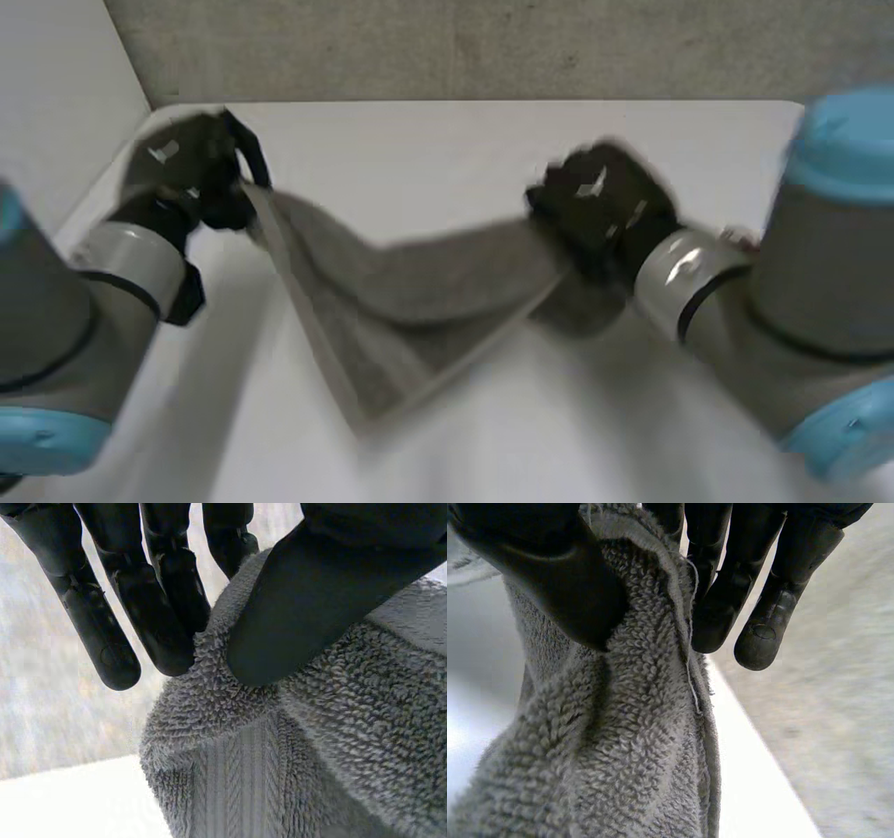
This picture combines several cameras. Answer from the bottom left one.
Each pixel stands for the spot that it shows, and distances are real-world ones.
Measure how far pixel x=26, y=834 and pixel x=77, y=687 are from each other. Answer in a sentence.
The segment joining pixel x=26, y=834 and pixel x=77, y=687 has a length of 275 mm.
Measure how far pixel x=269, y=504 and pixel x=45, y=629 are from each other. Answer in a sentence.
The segment joining pixel x=269, y=504 and pixel x=45, y=629 has a length of 496 mm.
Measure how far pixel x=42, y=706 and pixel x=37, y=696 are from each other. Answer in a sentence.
The segment joining pixel x=42, y=706 and pixel x=37, y=696 has a length of 21 mm.
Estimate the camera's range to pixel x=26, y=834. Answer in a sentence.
Pixel x=26, y=834 lies at roughly 399 mm from the camera.
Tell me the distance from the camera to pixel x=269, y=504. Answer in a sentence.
From the lens, pixel x=269, y=504 is about 676 mm away.
